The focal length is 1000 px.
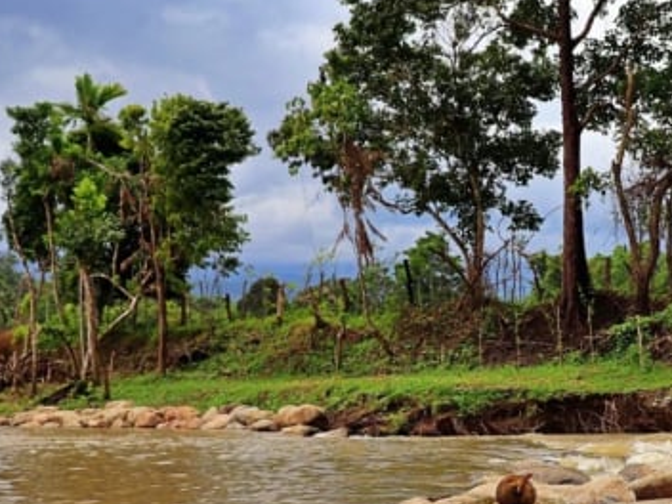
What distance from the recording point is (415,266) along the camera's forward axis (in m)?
28.3

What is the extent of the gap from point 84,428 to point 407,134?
402 inches

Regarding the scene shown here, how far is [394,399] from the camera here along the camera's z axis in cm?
1786

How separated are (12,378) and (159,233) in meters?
5.89

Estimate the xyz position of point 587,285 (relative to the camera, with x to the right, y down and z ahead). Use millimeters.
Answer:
(5728, 762, 22617)

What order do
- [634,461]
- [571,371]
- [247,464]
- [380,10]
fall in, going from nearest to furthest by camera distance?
[634,461] < [247,464] < [571,371] < [380,10]

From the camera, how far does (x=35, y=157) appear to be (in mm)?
30474

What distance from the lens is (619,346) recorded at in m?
20.3

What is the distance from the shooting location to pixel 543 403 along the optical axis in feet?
54.8

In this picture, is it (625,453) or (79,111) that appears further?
(79,111)

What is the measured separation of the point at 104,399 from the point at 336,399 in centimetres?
790

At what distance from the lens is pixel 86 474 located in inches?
461

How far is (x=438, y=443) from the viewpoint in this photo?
49.0 ft

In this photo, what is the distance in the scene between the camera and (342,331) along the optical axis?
81.6 feet

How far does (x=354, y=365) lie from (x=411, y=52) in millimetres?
7660

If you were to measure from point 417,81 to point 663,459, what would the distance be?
15.2m

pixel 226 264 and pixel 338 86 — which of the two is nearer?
pixel 338 86

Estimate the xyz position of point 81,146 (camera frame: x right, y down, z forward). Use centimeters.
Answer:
(-798, -332, 3165)

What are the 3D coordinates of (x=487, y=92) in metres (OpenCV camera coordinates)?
(3.62, -3.80, 23.73)

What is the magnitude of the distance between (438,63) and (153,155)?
9259 mm

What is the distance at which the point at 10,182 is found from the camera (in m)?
32.1

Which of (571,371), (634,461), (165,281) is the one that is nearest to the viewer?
(634,461)
